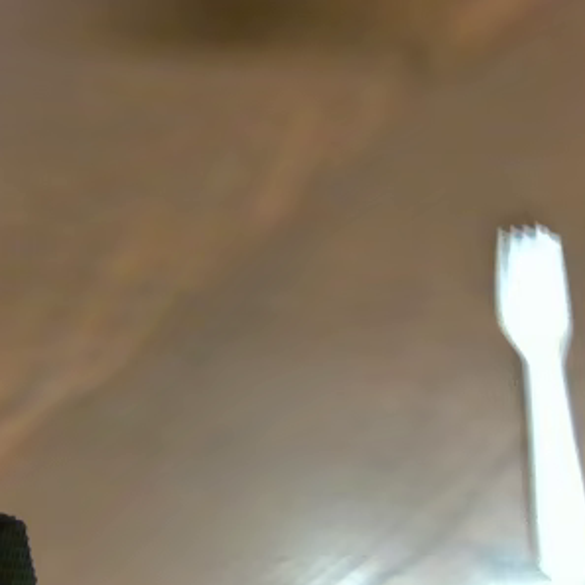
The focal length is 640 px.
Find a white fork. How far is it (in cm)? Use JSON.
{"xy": [548, 410], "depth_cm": 29.2}
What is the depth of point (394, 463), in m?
0.30
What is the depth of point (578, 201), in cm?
28.3
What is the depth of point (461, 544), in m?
0.30
